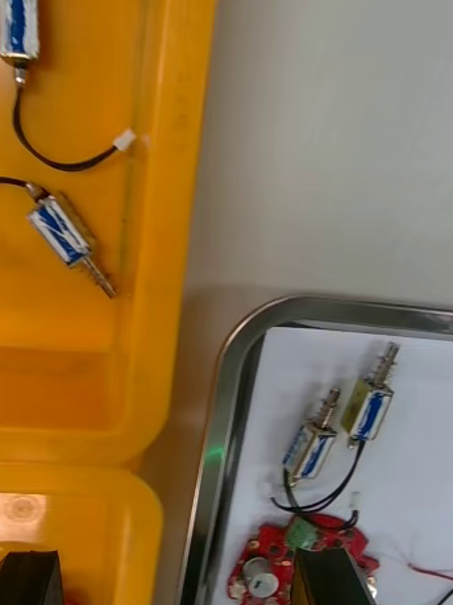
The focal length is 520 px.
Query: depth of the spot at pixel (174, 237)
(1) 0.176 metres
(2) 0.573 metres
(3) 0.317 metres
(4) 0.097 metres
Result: (1)
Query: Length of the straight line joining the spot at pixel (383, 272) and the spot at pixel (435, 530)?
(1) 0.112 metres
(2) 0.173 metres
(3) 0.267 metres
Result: (2)
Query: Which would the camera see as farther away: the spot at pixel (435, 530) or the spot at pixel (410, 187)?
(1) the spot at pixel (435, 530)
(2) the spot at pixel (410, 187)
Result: (1)
